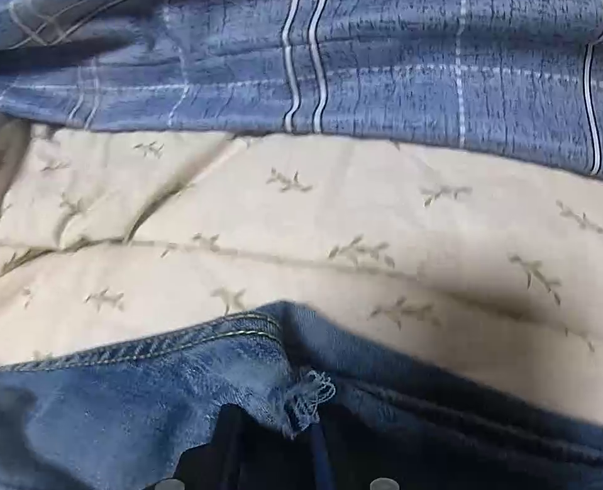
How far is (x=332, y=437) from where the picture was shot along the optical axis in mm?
89

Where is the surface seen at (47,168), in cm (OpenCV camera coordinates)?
(-16.8, -5.9, 21.8)

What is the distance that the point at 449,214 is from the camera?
0.508 ft

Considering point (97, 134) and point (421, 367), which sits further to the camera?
point (97, 134)

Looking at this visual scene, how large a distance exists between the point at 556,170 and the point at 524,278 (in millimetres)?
71

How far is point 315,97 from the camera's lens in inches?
7.53

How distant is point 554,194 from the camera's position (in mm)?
153

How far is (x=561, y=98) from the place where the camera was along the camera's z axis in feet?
0.500

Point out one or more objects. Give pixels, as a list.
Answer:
- frayed denim hem [303,396]

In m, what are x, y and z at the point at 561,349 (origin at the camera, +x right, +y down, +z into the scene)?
(0.099, 0.034, 0.118)

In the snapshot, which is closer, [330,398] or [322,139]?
[330,398]

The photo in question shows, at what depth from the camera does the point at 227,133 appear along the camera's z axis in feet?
0.687

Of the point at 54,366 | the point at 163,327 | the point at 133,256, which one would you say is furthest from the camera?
the point at 133,256

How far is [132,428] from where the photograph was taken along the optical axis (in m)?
0.106

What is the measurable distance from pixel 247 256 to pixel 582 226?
0.154m

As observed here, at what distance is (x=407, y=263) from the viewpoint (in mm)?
146

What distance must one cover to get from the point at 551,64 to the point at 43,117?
12.63 inches

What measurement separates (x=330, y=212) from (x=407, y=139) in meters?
0.057
